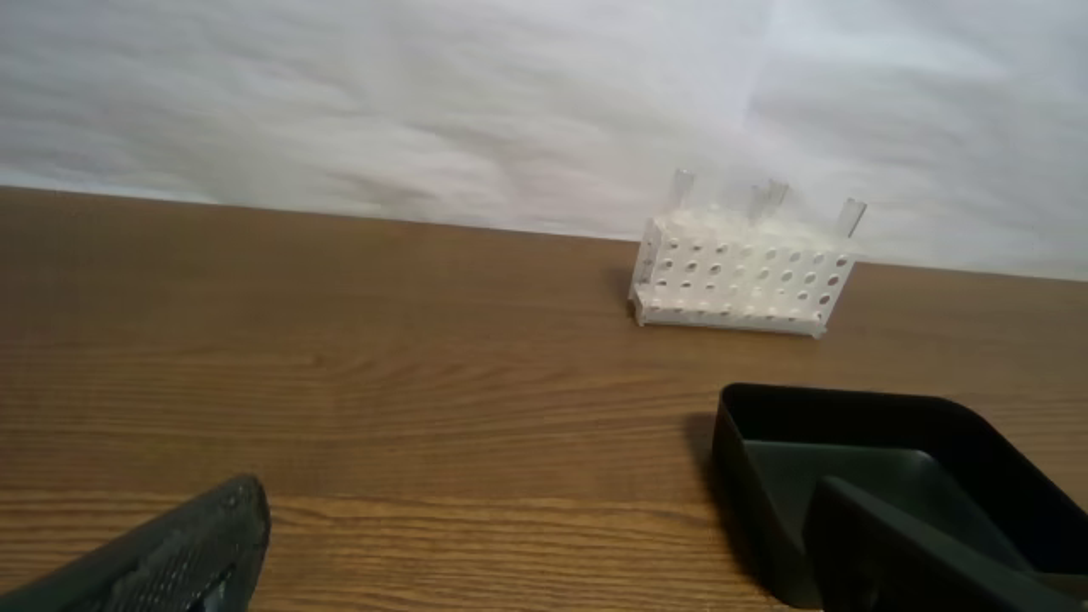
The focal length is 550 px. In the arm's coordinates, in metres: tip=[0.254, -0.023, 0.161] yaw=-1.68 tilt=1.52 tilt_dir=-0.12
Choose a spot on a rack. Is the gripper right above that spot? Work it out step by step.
Rack: pixel (743, 274)
Where the gripper would land: below the image
Error right in the image: about 0.189 m
Error up in the image: about 0.368 m
Image right, in the arm's axes = (cos(yaw), sin(yaw)) = (cos(-1.68), sin(-1.68)) = (-0.109, -0.994)
Image up, in the arm's axes = (-sin(yaw), cos(yaw)) = (0.994, -0.109)
Move = error right * image right + error up * image up = 0.189 * (-0.109, -0.994) + 0.368 * (0.994, -0.109) = (0.345, -0.228) m
New position = tip + move = (0.254, -0.023) + (0.345, -0.228) = (0.599, -0.251) m
Distance to move = sqrt(0.345^2 + (-0.228)^2) = 0.414 m
Lined up (within 0.02 m)? 0.414 >= 0.02, so no
